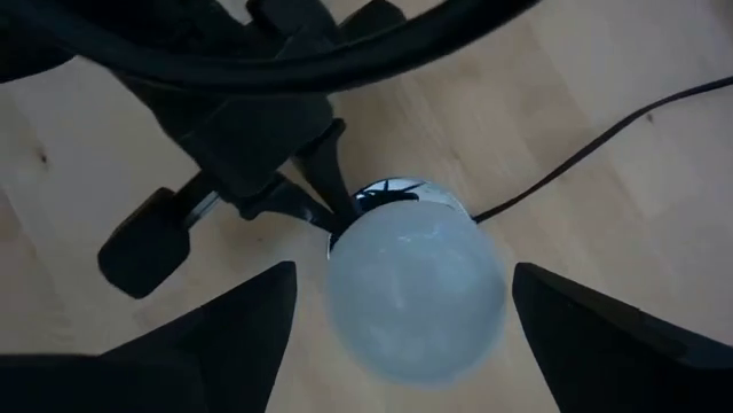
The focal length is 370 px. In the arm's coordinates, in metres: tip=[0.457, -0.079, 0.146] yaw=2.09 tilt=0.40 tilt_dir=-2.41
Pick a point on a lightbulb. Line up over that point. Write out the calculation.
Lightbulb: at (416, 287)
Spot straight below the gripper: (405, 271)
Gap right in the image ≈ 0.002 m
Gap up in the image ≈ -0.004 m
Image right, in the arm's axes = (cos(yaw), sin(yaw)) = (cos(2.09), sin(2.09)) = (-0.496, 0.868)
Image up, in the arm's axes = (-sin(yaw), cos(yaw)) = (-0.868, -0.496)
Move = gap right × image right + gap up × image up = 0.002 × (-0.496, 0.868) + (-0.004) × (-0.868, -0.496) = (0.002, 0.004) m
New position = tip + move = (0.457, -0.079) + (0.002, 0.004) = (0.459, -0.075) m
Length of the move = √(0.002² + 0.004²) = 0.004 m
Lined up already (within 0.02 m)? 0.004 < 0.02, so yes
